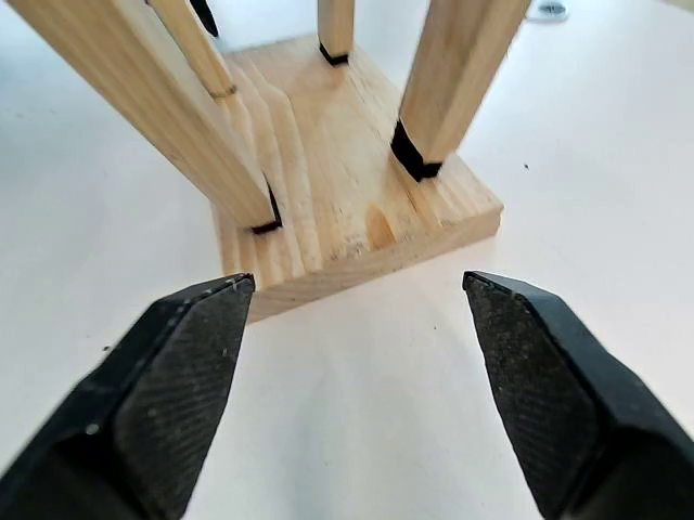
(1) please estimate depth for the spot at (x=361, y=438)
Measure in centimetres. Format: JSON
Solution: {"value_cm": 13}
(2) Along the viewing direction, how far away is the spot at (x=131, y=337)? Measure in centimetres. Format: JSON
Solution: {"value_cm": 6}
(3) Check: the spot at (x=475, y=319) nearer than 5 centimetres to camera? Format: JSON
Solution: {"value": false}
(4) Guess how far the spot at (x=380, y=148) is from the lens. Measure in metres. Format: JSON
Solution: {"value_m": 0.20}
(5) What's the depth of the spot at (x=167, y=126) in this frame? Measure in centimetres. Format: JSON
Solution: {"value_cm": 10}
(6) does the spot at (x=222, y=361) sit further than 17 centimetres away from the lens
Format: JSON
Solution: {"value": false}
